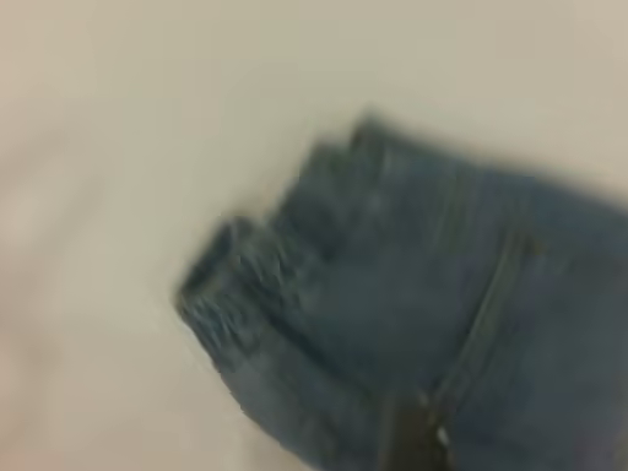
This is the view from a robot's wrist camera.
In the real scene, the point at (420, 50) and the pants near (460, 309) are separated by 6.5 inches, point to point.
Seen from the camera, the pants near (460, 309) lies at a depth of 17.9 inches.
The point at (521, 226) is at a depth of 18.2 inches.
The point at (523, 285) sits 17.9 inches from the camera.
